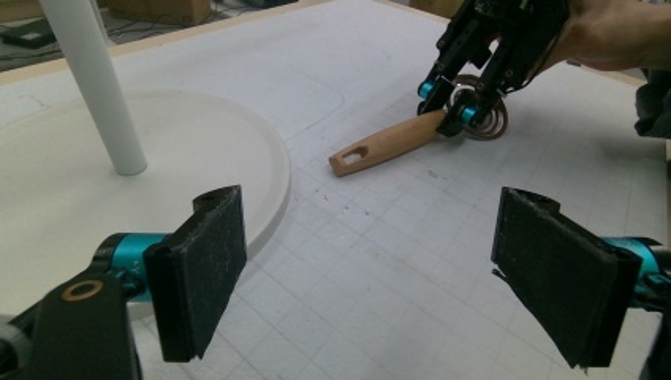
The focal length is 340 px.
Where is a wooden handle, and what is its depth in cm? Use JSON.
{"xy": [399, 138], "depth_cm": 27.6}
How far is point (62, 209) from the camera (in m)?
0.19
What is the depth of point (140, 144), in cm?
21.8
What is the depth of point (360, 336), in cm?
17.0
